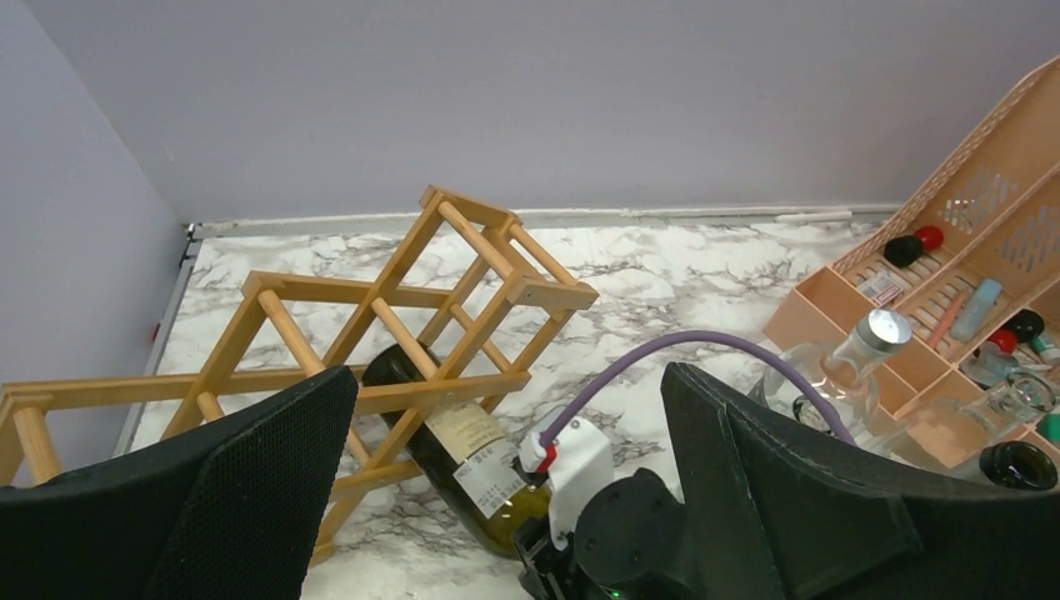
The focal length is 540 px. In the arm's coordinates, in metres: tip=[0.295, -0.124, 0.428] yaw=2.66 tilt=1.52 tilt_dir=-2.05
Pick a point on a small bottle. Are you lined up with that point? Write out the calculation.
Small bottle: pixel (1010, 465)
Going straight down, the gripper lands: below the picture
Gap right in the picture ~ 0.267 m
Gap up in the picture ~ 0.028 m
Picture right, in the arm's axes = (cos(yaw), sin(yaw)) = (cos(2.66), sin(2.66)) = (-0.886, 0.463)
Picture up, in the arm's axes = (-sin(yaw), cos(yaw)) = (-0.463, -0.886)
Move = gap right * picture right + gap up * picture up = 0.267 * (-0.886, 0.463) + 0.028 * (-0.463, -0.886) = (-0.250, 0.099) m
Target = tip + move = (0.295, -0.124) + (-0.250, 0.099) = (0.045, -0.025) m
Distance to move = sqrt((-0.250)**2 + 0.099**2) = 0.269 m
Lined up (within 0.02 m)? 0.269 >= 0.02, so no
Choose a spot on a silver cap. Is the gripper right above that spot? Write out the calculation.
Silver cap: pixel (885, 330)
Going straight down, the gripper lands: below the picture
Gap right in the picture ~ 0.280 m
Gap up in the picture ~ 0.149 m
Picture right, in the arm's axes = (cos(yaw), sin(yaw)) = (cos(2.66), sin(2.66)) = (-0.886, 0.463)
Picture up, in the arm's axes = (-sin(yaw), cos(yaw)) = (-0.463, -0.886)
Move = gap right * picture right + gap up * picture up = 0.280 * (-0.886, 0.463) + 0.149 * (-0.463, -0.886) = (-0.317, -0.002) m
Target = tip + move = (0.295, -0.124) + (-0.317, -0.002) = (-0.022, -0.126) m
Distance to move = sqrt((-0.317)**2 + (-0.002)**2) = 0.317 m
Lined up (within 0.02 m)? 0.317 >= 0.02, so no
